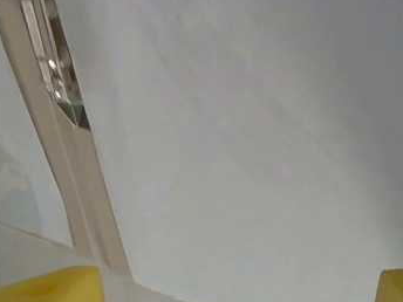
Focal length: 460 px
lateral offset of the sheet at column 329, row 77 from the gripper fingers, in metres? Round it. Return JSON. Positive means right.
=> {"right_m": 0.03}
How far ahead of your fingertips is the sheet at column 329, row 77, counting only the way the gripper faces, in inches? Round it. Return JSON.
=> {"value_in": 4}
